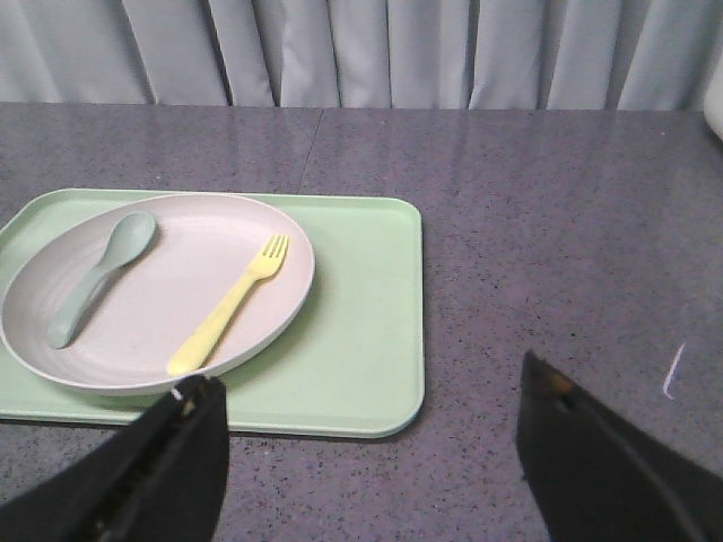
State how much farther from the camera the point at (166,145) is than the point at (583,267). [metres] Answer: 0.190 m.
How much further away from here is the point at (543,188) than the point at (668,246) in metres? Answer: 0.081 m.
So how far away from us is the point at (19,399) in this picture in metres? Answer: 0.366 m.
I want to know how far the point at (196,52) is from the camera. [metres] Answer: 0.721 m.
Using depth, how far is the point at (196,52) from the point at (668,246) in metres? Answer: 0.590 m.
